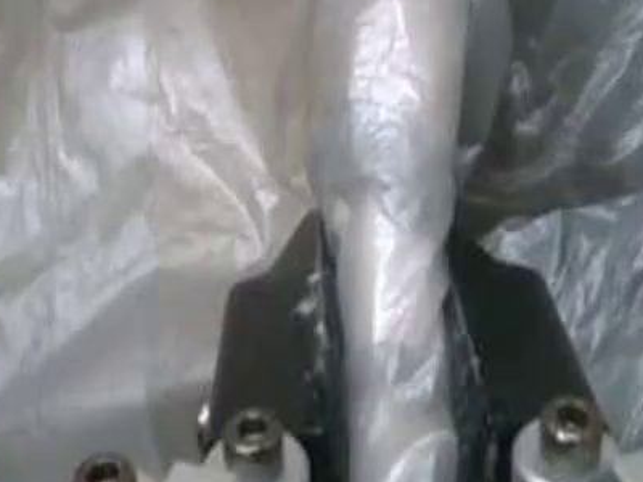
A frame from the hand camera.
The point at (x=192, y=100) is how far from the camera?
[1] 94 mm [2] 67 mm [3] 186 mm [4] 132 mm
4
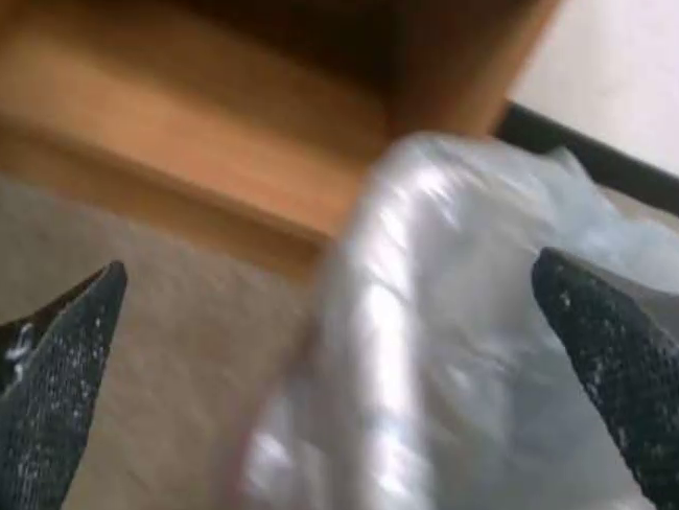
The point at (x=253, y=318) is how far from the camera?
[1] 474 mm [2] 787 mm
1
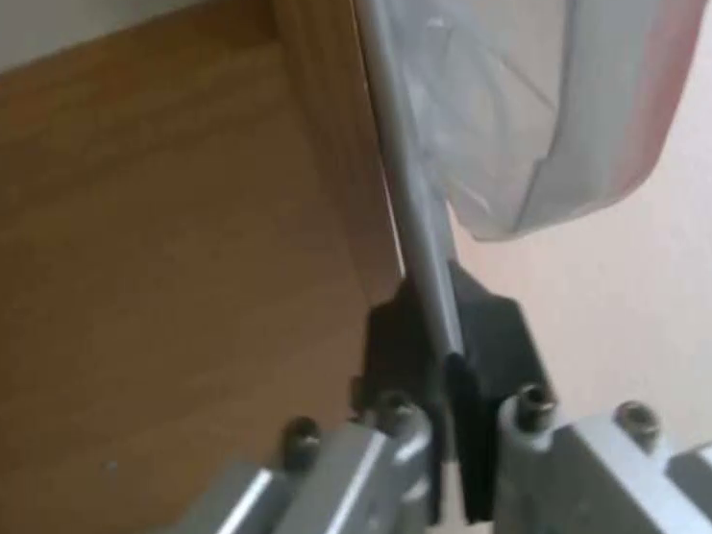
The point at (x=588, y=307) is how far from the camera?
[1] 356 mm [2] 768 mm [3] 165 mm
1
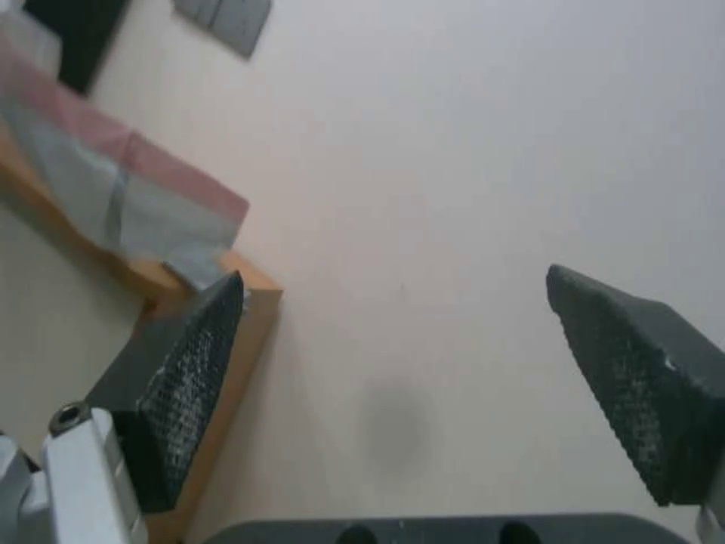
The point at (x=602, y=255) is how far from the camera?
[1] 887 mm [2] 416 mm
2
